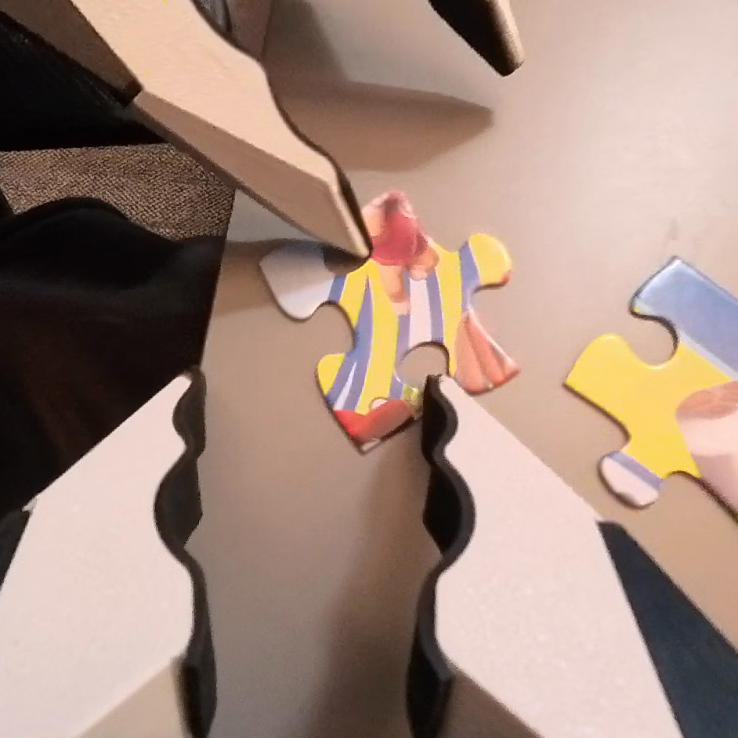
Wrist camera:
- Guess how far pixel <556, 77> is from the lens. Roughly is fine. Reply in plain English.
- The camera is 19 cm from pixel <556, 77>.
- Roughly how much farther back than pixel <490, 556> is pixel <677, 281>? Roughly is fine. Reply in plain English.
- Pixel <677, 281> is farther by 8 cm.
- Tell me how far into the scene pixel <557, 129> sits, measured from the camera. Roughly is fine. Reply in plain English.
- 18 cm from the camera.
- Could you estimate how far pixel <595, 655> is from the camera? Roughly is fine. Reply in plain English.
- Depth: 7 cm.
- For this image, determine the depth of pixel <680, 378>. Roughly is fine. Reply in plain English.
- It's about 16 cm away.
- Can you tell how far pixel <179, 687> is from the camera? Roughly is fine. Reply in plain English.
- I'd say 6 cm.
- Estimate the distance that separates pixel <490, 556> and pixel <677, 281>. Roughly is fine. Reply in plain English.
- Straight line: 11 cm.
